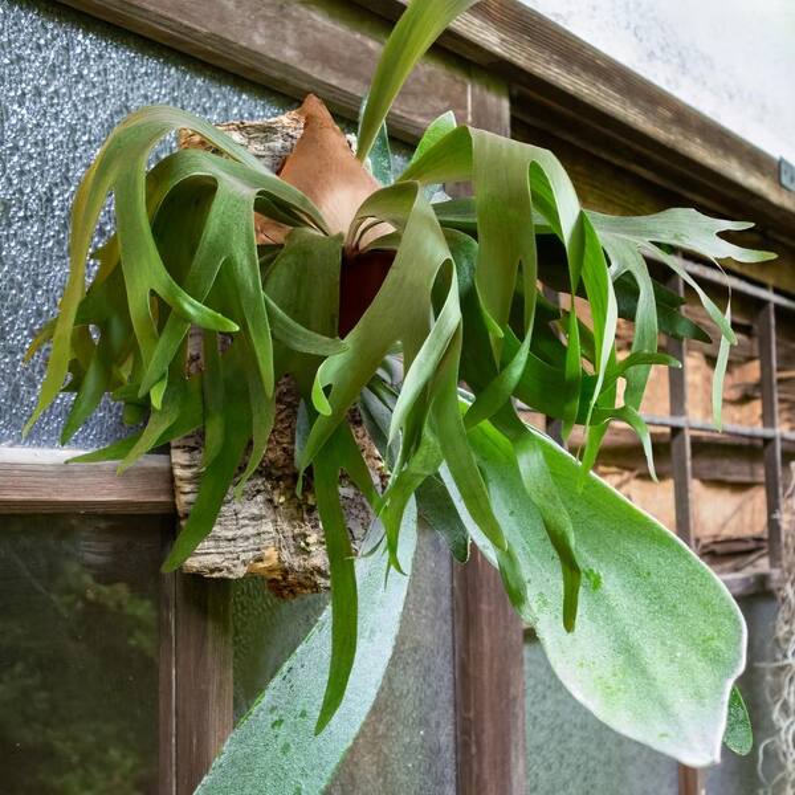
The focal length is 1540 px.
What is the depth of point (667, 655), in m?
1.446
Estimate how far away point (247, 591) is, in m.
1.788
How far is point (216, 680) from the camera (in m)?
1.698
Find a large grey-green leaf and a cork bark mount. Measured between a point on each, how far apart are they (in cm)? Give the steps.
Large grey-green leaf: at (623, 607), depth ~ 149.6 cm
Cork bark mount: at (270, 489), depth ~ 161.2 cm
Offset in the image plane ~ 36.7 cm
Depth offset = 161.2 - 149.6 = 11.6 cm
Distance = sqrt(offset in the image plane**2 + depth offset**2) = sqrt(36.7**2 + 11.6**2) = 38.5 cm
